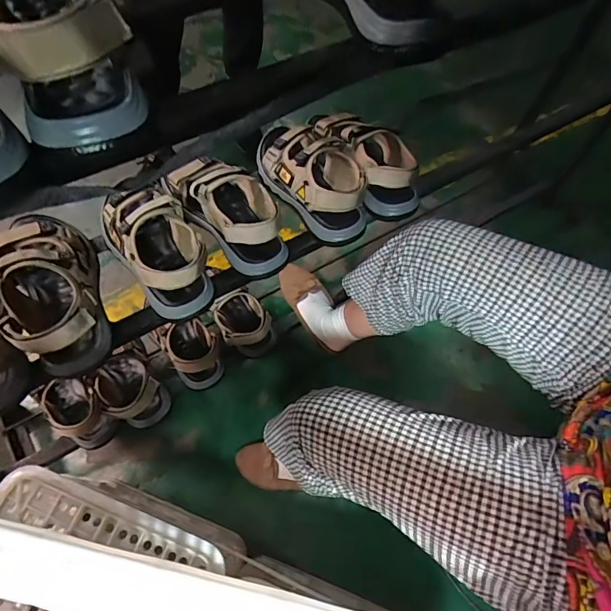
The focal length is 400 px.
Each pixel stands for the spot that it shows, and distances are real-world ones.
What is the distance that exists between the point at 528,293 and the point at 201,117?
39.7 cm

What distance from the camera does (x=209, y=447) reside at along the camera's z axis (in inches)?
35.13

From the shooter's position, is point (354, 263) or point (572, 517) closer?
point (572, 517)

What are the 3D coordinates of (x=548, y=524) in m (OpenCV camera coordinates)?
(0.216, 0.194, 0.356)

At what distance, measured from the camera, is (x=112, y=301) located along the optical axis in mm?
1054

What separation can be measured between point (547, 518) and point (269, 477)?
570mm

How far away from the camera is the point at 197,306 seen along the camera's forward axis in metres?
0.579

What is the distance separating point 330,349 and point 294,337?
8.8 cm

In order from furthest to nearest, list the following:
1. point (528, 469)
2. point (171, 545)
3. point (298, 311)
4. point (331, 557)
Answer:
point (298, 311) → point (331, 557) → point (171, 545) → point (528, 469)

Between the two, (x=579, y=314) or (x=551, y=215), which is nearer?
(x=579, y=314)

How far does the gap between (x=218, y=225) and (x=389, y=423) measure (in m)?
0.377

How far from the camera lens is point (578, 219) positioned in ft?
4.332

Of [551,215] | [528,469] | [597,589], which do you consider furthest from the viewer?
[551,215]

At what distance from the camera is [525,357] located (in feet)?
1.616

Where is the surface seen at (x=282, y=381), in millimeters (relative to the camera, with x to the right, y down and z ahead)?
(-56, 181, 962)

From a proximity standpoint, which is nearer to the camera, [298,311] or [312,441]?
[312,441]

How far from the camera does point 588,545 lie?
0.340m

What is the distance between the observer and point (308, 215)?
2.196 ft

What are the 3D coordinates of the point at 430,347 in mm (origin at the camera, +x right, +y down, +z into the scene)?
(322, 107, 1032)

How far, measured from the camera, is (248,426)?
0.942 metres

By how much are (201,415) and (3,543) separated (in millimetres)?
680

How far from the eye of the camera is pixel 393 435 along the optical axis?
0.415m

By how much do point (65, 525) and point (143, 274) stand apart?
370 millimetres
